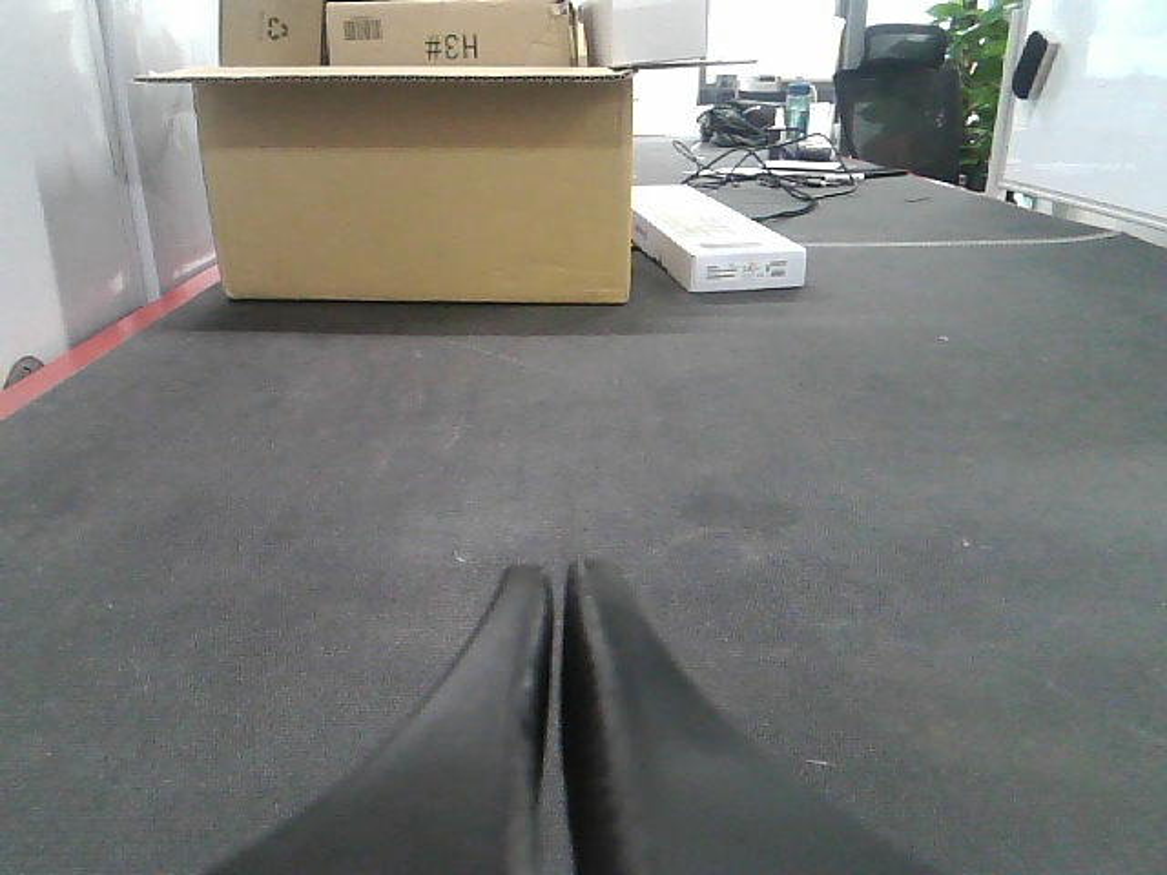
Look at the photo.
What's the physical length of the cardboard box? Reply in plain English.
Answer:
The span of the cardboard box along its longest direction is 0.436 m.
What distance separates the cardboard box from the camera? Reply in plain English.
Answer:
The scene depth at the cardboard box is 0.925 m.
